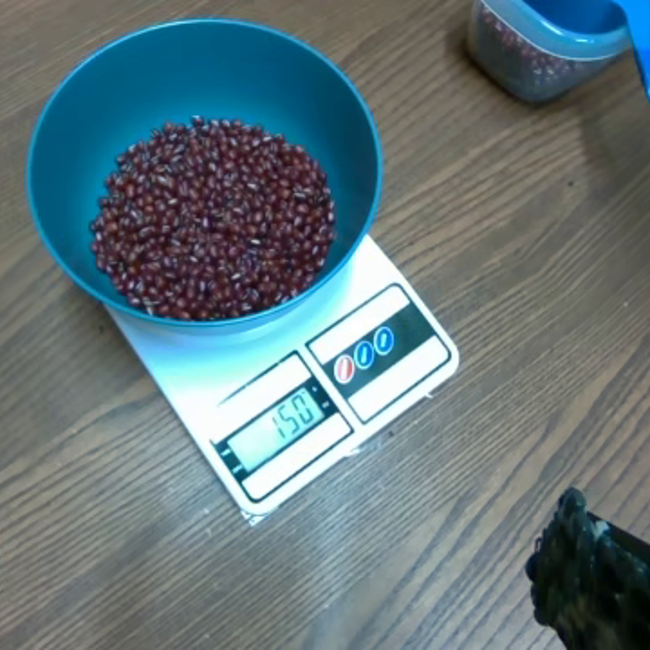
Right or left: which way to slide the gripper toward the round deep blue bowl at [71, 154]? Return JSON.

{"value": "left"}

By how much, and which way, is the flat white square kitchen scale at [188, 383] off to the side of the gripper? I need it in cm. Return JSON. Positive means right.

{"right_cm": -4.5}

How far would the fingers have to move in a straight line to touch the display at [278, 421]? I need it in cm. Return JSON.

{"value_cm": 22.6}

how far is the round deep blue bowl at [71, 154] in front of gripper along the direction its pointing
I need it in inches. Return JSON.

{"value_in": 9.4}

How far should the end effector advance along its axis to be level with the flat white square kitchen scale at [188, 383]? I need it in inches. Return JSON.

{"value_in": 8.0}

